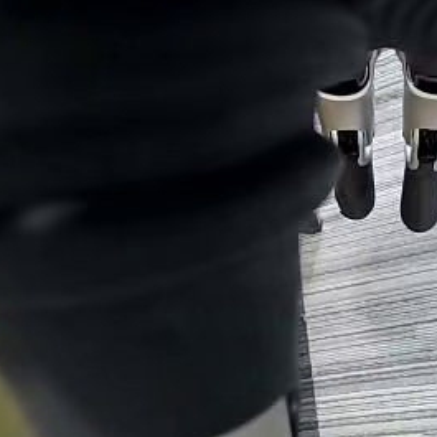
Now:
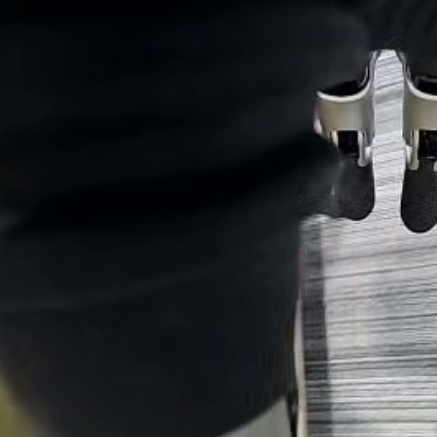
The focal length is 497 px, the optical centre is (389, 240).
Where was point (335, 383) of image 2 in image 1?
[320, 400]
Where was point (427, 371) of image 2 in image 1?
[411, 381]
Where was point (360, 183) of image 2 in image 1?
on the gripper
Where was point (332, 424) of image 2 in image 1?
out of view
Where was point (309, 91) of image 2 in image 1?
on the gripper
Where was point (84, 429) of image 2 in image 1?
on the gripper
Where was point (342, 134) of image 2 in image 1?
on the gripper
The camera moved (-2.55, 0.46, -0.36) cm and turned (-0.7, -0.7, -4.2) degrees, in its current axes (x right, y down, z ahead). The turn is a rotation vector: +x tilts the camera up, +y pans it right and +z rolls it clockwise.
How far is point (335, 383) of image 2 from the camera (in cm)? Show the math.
Same point in image 1: (320, 400)
Lens distortion: small
Without the rotation = (320, 400) rotated by (0.7, 0.7, 4.2) degrees = (315, 388)
Shift in x = 315 - 335 = -20 px
Pixels from centre = 315 - 389 = -74 px
Depth = (focal length × move right - pixels from centre × move ahead) / shift = (497 × (-2.55) - (-74) × (-0.36)) / (-20) = (-1267.35 - 26.64) / (-20) = -1293.99 / (-20) = 64.7 cm
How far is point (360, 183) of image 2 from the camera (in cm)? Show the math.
Same point in image 1: it moves with the camera, so can't triangulate
Depth ≈ 16.4 cm
